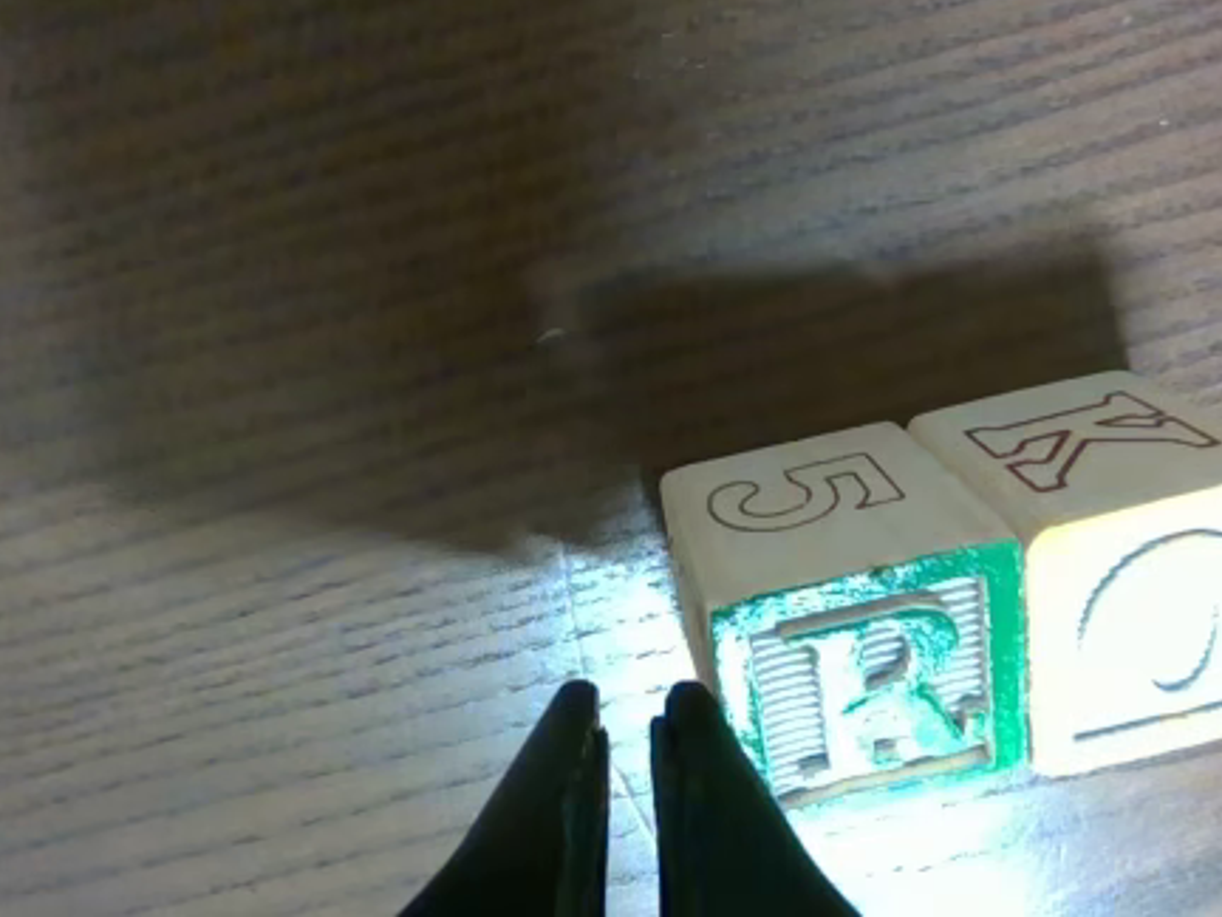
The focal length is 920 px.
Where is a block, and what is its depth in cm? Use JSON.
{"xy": [1166, 510], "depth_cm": 8.3}
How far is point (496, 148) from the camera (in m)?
0.10
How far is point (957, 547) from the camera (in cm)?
8.3
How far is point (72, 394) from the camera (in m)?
0.10
